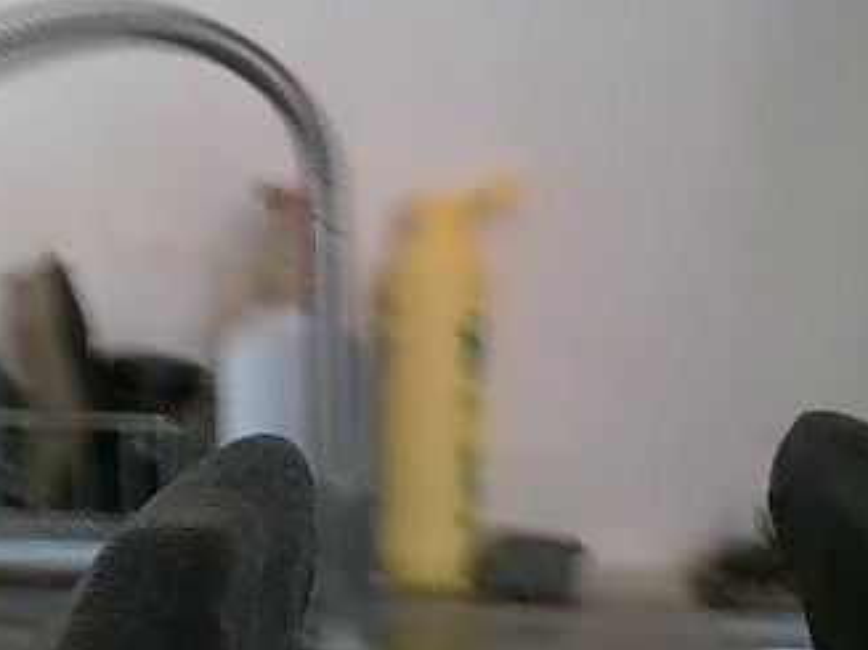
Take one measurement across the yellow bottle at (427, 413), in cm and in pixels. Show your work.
Physical span ≈ 18.8 cm
Endpoints: (408, 588), (452, 193)
Span in the image = √((452 − 408)² + (588 − 193)²) = 397 px
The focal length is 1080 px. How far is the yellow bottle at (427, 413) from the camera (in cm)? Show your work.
Distance from the camera = focal length × physical span / span in the image = 1080 × 18.8 / 397 = 51.1 cm
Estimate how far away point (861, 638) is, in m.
0.082
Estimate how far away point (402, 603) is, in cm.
49.5
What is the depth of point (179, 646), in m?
0.063
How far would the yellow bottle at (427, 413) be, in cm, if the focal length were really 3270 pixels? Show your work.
Distance from the camera = focal length × physical span / span in the image = 3270 × 18.8 / 397 = 154.9 cm
